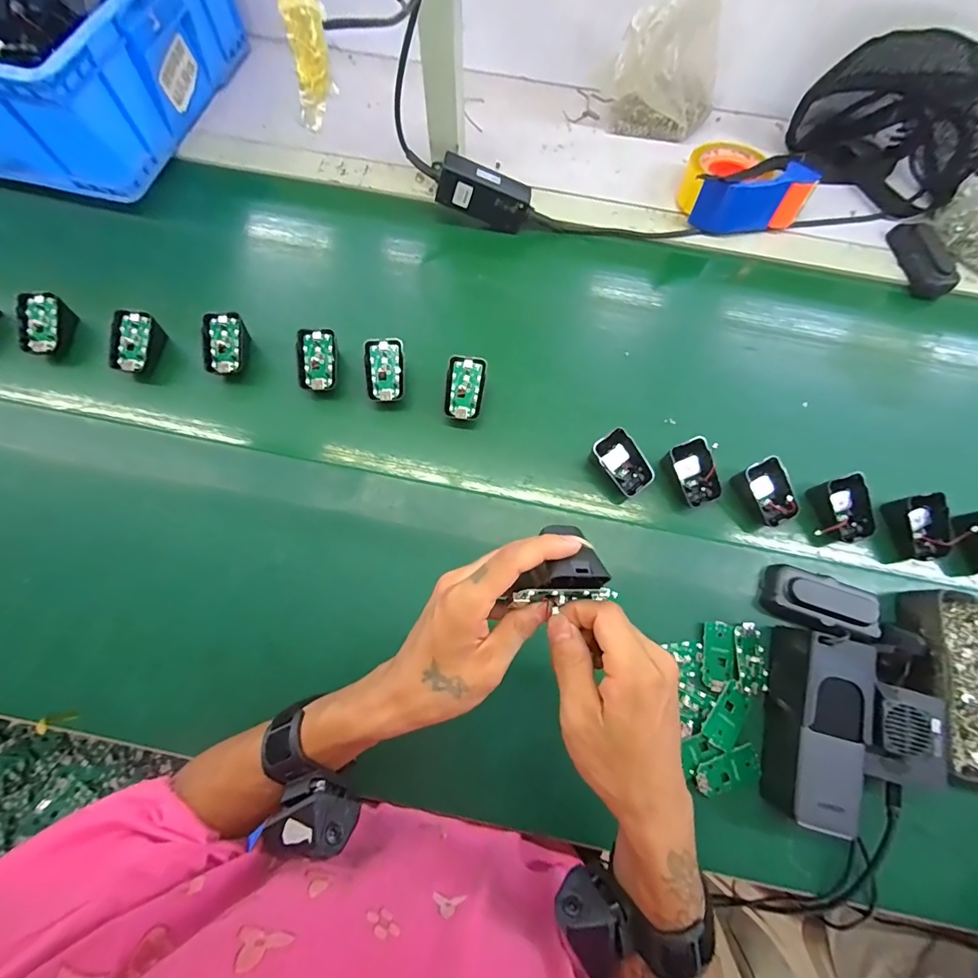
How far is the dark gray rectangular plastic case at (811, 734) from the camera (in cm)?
38.7
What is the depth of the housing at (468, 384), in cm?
48.8
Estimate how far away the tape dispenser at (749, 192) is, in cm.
58.3
